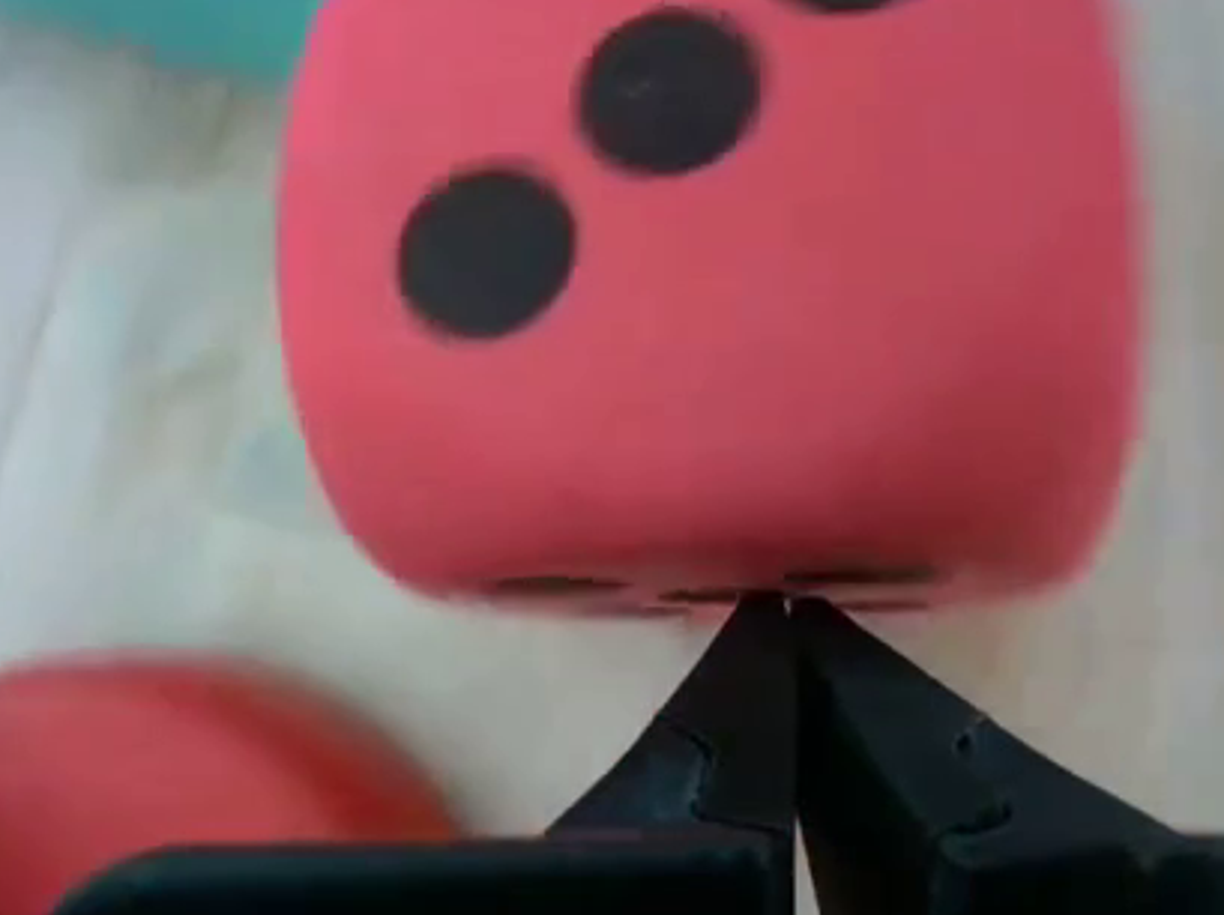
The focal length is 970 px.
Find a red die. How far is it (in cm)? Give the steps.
Position in the image: (710, 285)
Edge pixels: (282, 261), (1135, 261)
Size in pixels = 1135 − 282 = 853 px
Actual size ≈ 7.4 cm
Distance = focal length × actual size / size in pixels = 970 × 7.4 / 853 = 8.4 cm
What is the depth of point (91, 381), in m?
0.185
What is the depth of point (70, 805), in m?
0.137
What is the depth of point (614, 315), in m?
0.078
